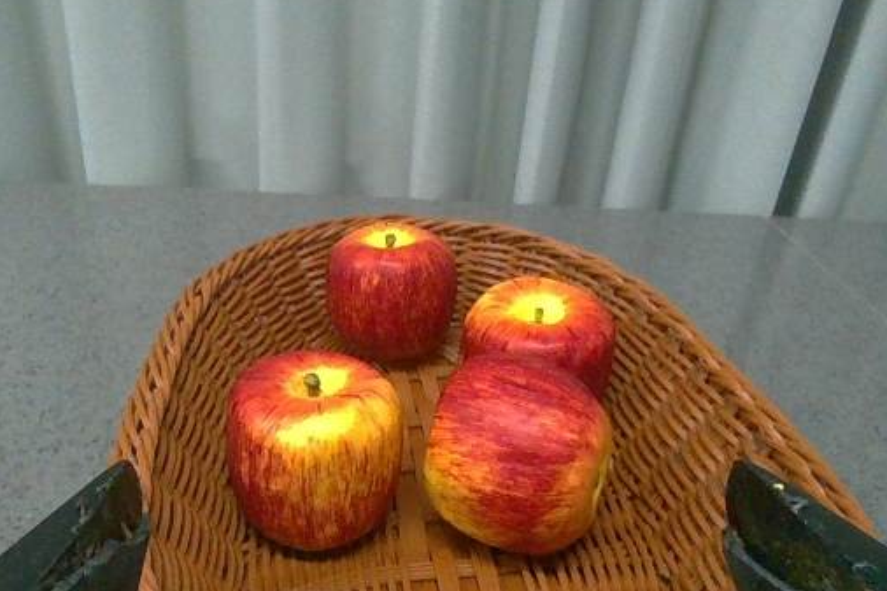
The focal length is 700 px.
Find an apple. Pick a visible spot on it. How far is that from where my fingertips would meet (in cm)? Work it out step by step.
Where the fingertips would meet: at (420, 472), depth ≈ 10.2 cm
Apple: at (521, 437), depth ≈ 23.7 cm
Ahead = object depth - fingertip depth = 23.7 - 10.2 = 13.5 cm
Right of the fingertips ≈ 4.6 cm
Down from the fingertips ≈ 1.7 cm
Distance = √(ahead² + right² + down²) = √(13.5² + 4.6² + 1.7²) = 14.4 cm
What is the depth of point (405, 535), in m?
0.275
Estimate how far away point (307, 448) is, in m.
0.236
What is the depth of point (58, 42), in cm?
63.1
